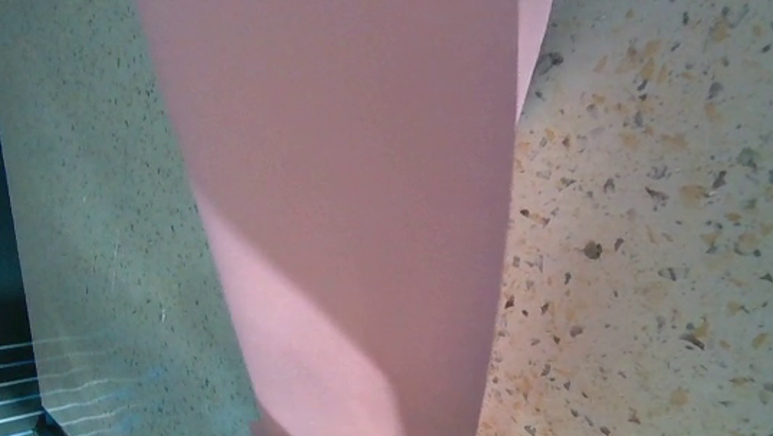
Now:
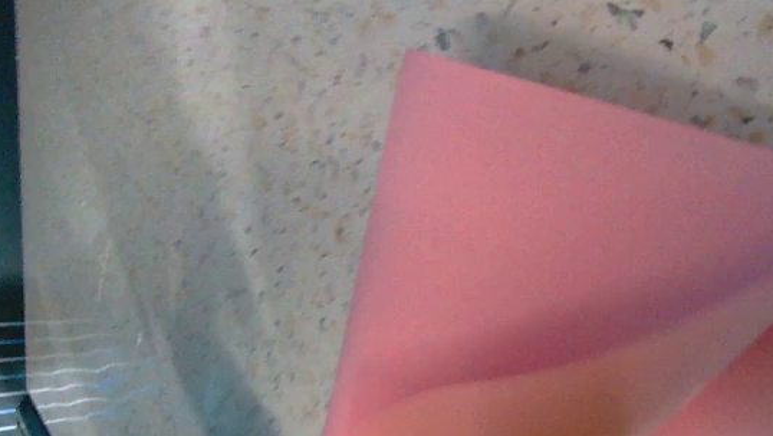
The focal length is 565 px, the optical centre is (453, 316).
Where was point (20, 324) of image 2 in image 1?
[27, 344]
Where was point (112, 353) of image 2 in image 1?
[134, 341]
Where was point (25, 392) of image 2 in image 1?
[41, 411]
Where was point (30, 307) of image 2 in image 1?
[36, 325]
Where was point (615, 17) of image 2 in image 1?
out of view
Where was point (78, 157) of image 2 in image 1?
[72, 154]
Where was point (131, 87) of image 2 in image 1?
[124, 64]
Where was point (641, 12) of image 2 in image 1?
out of view
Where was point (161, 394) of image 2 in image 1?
[195, 366]
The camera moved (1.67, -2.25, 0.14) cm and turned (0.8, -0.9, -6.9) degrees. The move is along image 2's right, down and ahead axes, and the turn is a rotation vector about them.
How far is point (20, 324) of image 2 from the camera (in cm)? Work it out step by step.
Same point in image 1: (27, 344)
Lens distortion: small
With the camera's turn undone = (27, 344) rotated by (-0.8, 0.9, 6.9) degrees = (40, 301)
Shift in y = 301 - 324 = -23 px
Pixels from centre = 301 - 316 = -15 px
Depth = (focal length * move down - pixels from centre * move ahead) / shift = (565 * (-2.25) - (-15) * 0.14) / (-23) = (-1271.25 - (-2.1)) / (-23) = -1269.15 / (-23) = 55.2 cm
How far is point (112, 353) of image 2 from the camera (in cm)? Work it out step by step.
Same point in image 1: (134, 341)
Lens distortion: small
With the camera's turn undone = (134, 341) rotated by (-0.8, 0.9, 6.9) degrees = (144, 311)
Shift in y = 311 - 353 = -42 px
Pixels from centre = 311 - 316 = -5 px
Depth = (focal length * move down - pixels from centre * move ahead) / shift = (565 * (-2.25) - (-5) * 0.14) / (-42) = (-1271.25 - (-0.7)) / (-42) = -1270.55 / (-42) = 30.3 cm
